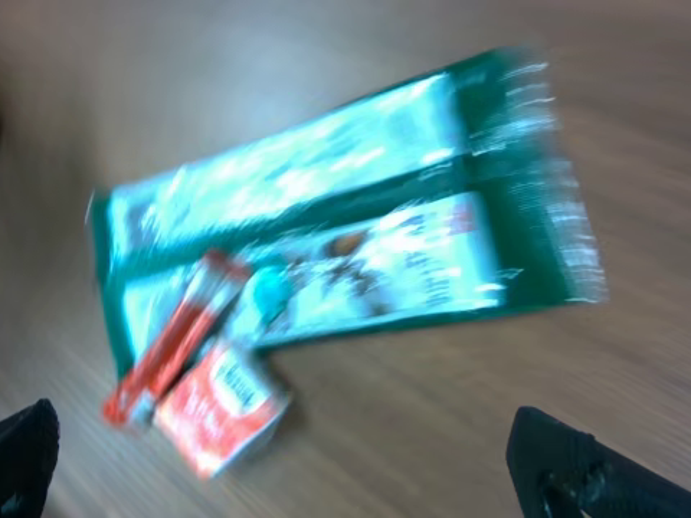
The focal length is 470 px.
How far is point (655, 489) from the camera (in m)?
0.062
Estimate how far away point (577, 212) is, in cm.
23.5
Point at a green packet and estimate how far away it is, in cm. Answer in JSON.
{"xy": [398, 213], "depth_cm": 26.1}
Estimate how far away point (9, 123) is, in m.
0.432
